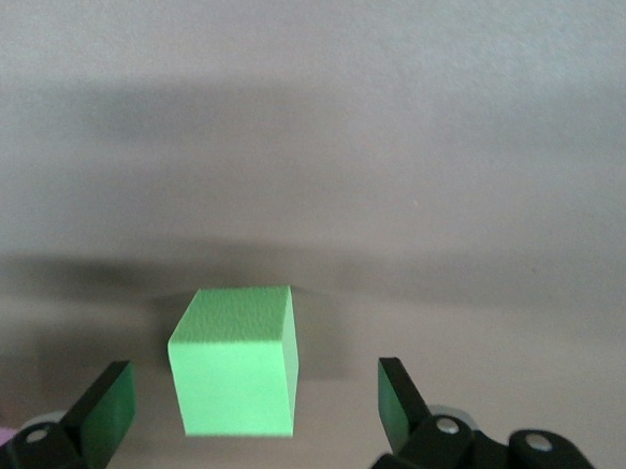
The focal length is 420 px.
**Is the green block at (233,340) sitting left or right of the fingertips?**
Hmm, left.

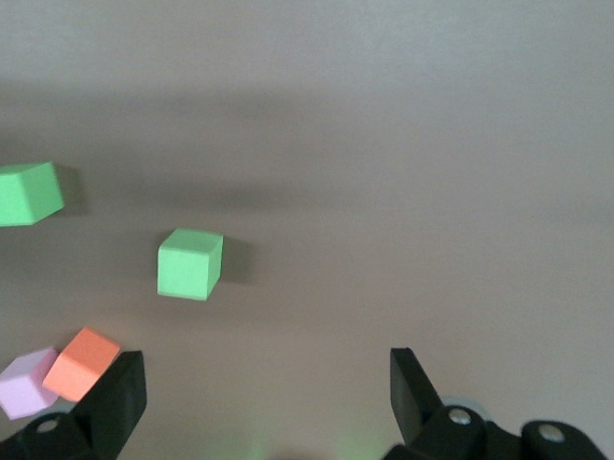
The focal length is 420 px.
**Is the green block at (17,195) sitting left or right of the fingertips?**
Hmm, left.

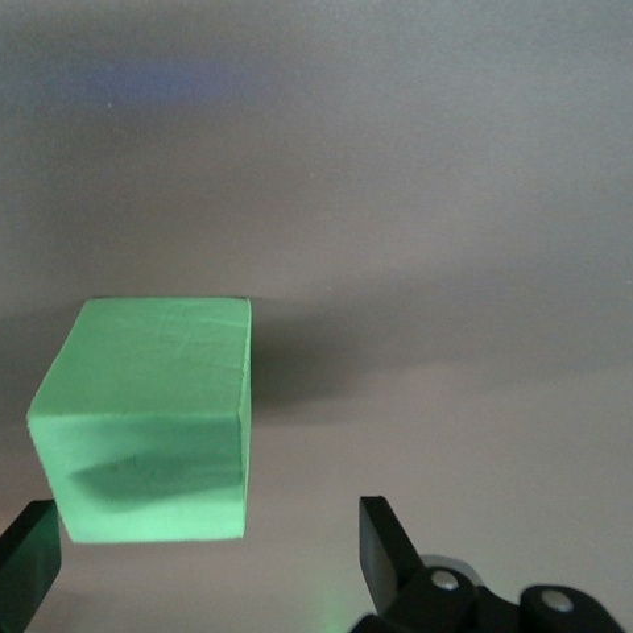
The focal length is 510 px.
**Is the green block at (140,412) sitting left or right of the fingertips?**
Hmm, left.

